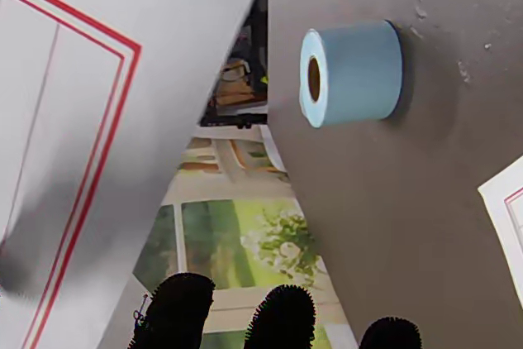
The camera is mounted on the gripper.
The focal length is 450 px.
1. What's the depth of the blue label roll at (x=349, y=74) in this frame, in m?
0.370 m
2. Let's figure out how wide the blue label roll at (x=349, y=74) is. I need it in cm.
9.3 cm
